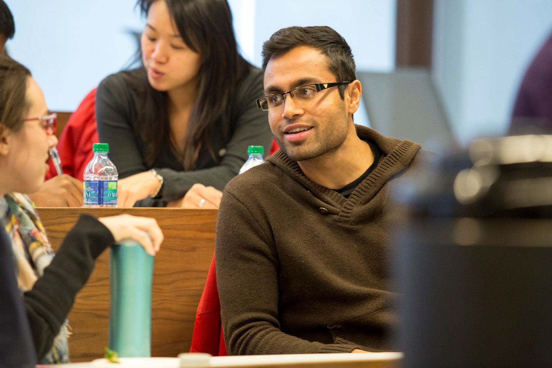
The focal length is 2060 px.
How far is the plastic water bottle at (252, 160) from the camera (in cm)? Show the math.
Edge pixels: (250, 145), (240, 174)
Actual size: about 5.8 cm
Size in pixels = sqrt((250 - 240)^2 + (174 - 145)^2) = 31 px
Distance = focal length * actual size / size in pixels = 2060 * 5.8 / 31 = 385.4 cm
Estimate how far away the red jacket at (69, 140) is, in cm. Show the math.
Edge pixels: (96, 88), (63, 171)
Actual size: about 17.6 cm
Size in pixels = sqrt((96 - 63)^2 + (171 - 88)^2) = 89 px
Distance = focal length * actual size / size in pixels = 2060 * 17.6 / 89 = 407.4 cm
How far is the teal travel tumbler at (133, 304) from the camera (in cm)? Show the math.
Edge pixels: (129, 239), (128, 356)
Actual size: about 14.3 cm
Size in pixels = sqrt((129 - 128)^2 + (356 - 239)^2) = 117 px
Distance = focal length * actual size / size in pixels = 2060 * 14.3 / 117 = 251.8 cm
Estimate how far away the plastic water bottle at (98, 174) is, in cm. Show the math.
Edge pixels: (100, 142), (99, 206)
Actual size: about 11.6 cm
Size in pixels = sqrt((100 - 99)^2 + (206 - 142)^2) = 64 px
Distance = focal length * actual size / size in pixels = 2060 * 11.6 / 64 = 373.4 cm
